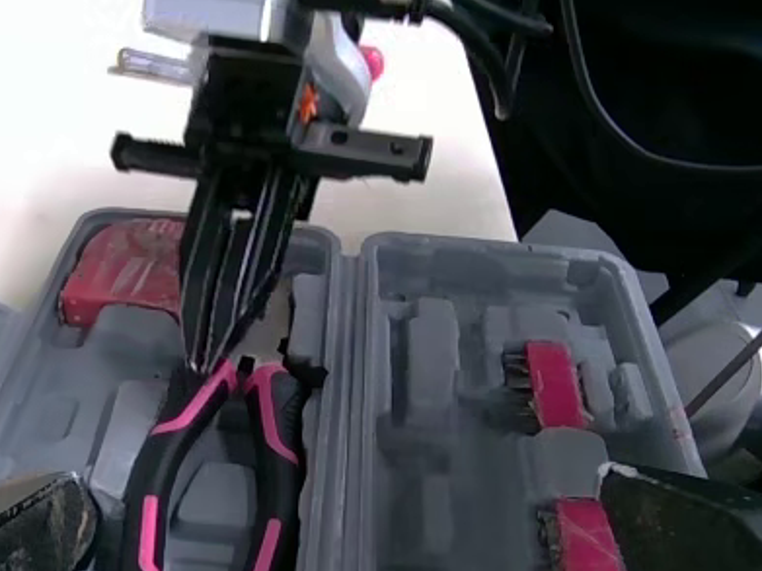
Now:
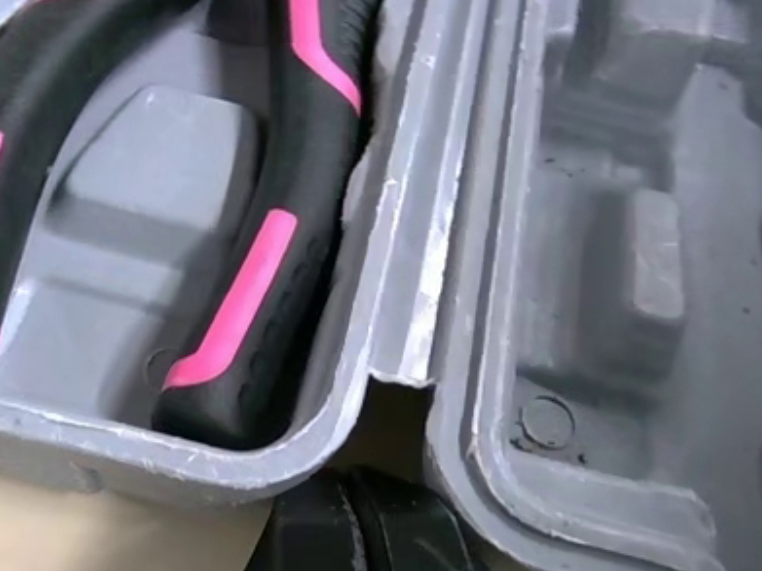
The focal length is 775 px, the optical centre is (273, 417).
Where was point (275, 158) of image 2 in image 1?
[266, 492]
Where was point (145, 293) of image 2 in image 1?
[219, 559]
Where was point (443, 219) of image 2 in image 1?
[339, 510]
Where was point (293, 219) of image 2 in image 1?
[280, 522]
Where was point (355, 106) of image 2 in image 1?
[296, 464]
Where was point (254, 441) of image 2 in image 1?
out of view
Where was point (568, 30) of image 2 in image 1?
[388, 407]
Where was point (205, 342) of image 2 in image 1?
out of view
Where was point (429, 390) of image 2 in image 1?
out of view
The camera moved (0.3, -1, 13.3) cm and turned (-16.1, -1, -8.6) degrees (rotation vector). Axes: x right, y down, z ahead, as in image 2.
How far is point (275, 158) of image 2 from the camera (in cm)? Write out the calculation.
Same point in image 1: (266, 492)
Lens distortion: small
Without the rotation = (266, 492) rotated by (16.1, 1, 8.6) degrees = (285, 272)
Disparity in y = 272 − 158 = 114 px
Pixels from centre = 272 − 417 = -145 px
Depth = (focal length × move down − pixels from centre × move ahead) / disparity = (775 × (-1) − (-145) × 13.3) / 114 = (-775 − (-1928.5)) / 114 = 1153.5 / 114 = 10.1 cm
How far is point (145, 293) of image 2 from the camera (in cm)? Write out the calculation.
Same point in image 1: (219, 559)
Lens distortion: small
Without the rotation = (219, 559) rotated by (16.1, 1, 8.6) degrees = (229, 332)
Disparity in x = 229 − 145 = 84 px
Pixels from centre = 229 − 273 = -44 px
Depth = (focal length × move right − pixels from centre × move ahead) / disparity = (775 × 0.3 − (-44) × 13.3) / 84 = (232.5 − (-585.2)) / 84 = 817.7 / 84 = 9.7 cm
